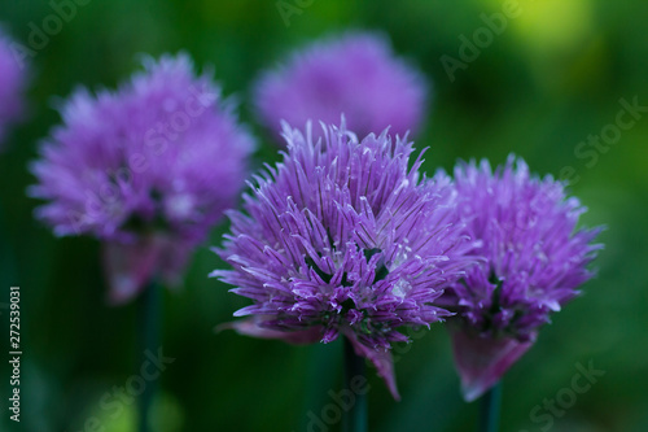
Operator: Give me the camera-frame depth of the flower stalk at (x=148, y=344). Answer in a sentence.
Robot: The flower stalk at (x=148, y=344) has a depth from the camera of 8.1 inches.
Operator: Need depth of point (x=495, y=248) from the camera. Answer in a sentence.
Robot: The camera sees point (x=495, y=248) at a depth of 6.5 inches.
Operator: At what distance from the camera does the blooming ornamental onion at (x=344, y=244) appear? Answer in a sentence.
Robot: The range from the camera to the blooming ornamental onion at (x=344, y=244) is 6.0 inches.
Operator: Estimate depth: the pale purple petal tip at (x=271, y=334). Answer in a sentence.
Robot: The camera's distance to the pale purple petal tip at (x=271, y=334) comes out to 6.5 inches.
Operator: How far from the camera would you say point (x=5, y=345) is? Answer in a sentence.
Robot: The image puts point (x=5, y=345) at a depth of 9.9 inches.
